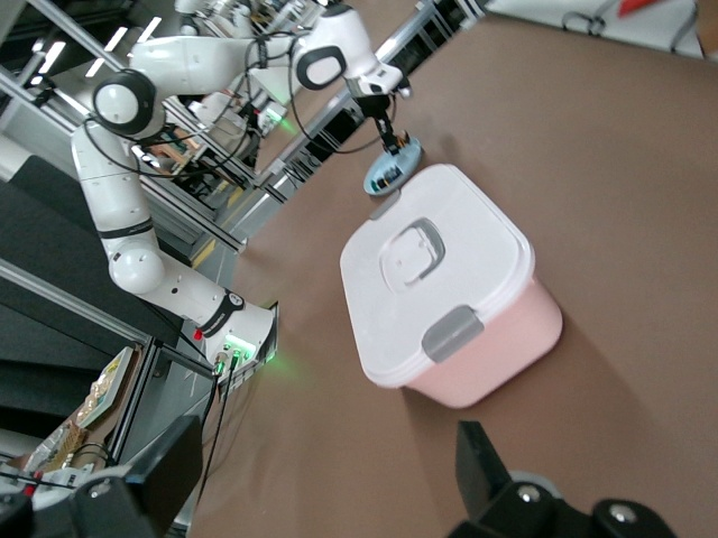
What is the distance between the camera and point (565, 200)? Use a full sentence.
From the viewpoint of this photo, point (565, 200) is 652 mm away.

Where along the depth axis is point (103, 112), counting from the camera? Use a full sentence.
The distance between the lens and point (103, 112) is 766 mm.

Which is farther from the spot the photo was taken from, point (572, 446) or point (443, 407)? Use a full sentence.
Of the two, point (572, 446) and point (443, 407), the farther is point (443, 407).

Please compute the straight-line distance between point (443, 407) and point (183, 481). Use a full sentence.
Measured point to point, point (443, 407) and point (183, 481) are 495 mm apart.

